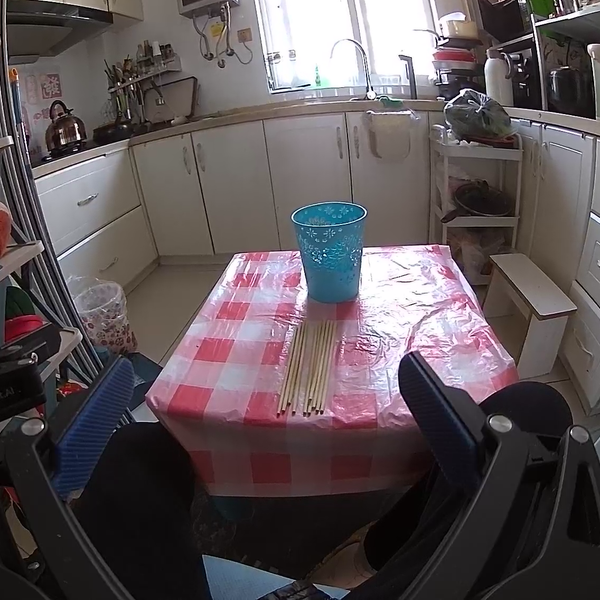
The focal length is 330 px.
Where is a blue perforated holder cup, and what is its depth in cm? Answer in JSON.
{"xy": [330, 252], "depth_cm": 53.8}
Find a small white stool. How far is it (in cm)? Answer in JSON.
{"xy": [531, 303], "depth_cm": 69.3}
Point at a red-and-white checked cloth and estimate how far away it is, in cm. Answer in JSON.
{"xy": [398, 336], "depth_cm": 47.7}
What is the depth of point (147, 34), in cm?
168.3
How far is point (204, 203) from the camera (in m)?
1.62
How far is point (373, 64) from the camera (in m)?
1.60
